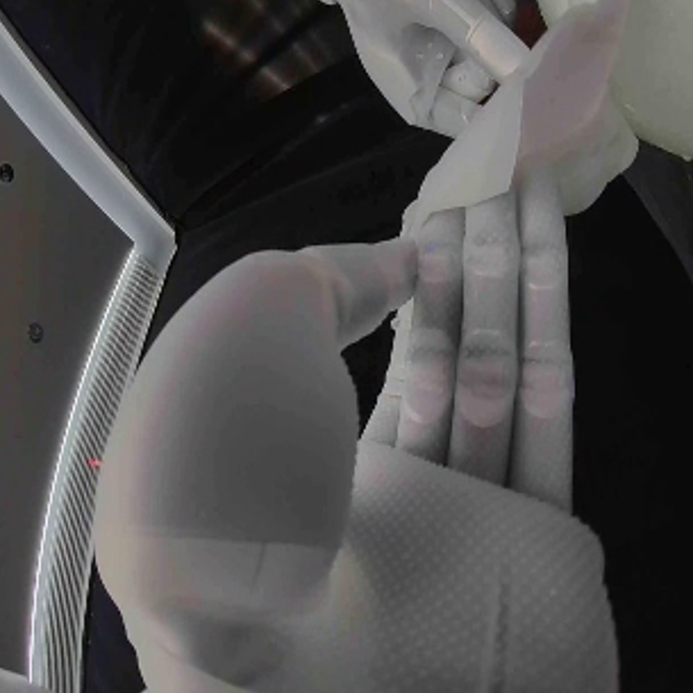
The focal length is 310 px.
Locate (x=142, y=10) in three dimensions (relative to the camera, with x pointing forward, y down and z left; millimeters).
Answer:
(705, -977, 761)

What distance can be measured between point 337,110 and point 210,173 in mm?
643

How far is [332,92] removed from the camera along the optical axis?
3.270 ft

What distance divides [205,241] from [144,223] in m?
0.38

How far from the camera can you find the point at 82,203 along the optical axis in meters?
1.02

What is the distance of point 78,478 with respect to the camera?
3.086 feet

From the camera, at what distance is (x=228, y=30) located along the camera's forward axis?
818 millimetres

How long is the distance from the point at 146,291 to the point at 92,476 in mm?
740

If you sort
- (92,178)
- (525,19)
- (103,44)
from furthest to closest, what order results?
(92,178) → (103,44) → (525,19)

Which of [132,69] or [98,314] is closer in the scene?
[132,69]

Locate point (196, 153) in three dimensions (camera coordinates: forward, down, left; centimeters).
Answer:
(117.5, -68.4, 67.6)

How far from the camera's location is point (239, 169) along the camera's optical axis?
1233 millimetres

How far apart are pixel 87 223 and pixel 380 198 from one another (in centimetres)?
128.3

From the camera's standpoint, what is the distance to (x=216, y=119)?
1.07 m

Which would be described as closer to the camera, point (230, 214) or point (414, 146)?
point (414, 146)

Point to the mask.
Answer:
(541, 114)

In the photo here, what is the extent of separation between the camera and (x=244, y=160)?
120.7cm

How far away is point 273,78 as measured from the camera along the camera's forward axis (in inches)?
37.82
